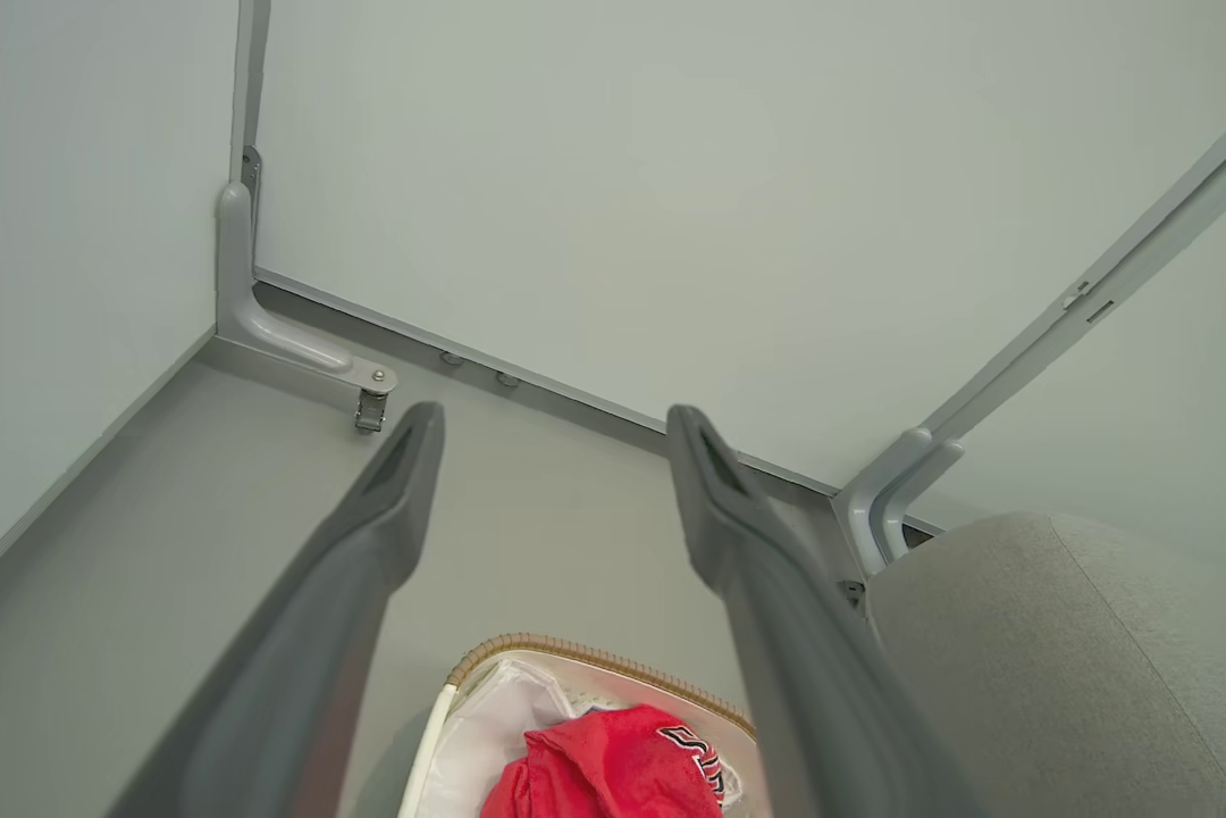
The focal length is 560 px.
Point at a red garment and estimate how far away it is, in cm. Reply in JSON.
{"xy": [615, 765], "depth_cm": 39.8}
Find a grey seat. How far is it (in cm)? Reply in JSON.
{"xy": [1069, 637], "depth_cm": 45.8}
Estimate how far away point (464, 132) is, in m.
0.59
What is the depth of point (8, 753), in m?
0.37
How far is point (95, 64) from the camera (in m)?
0.32
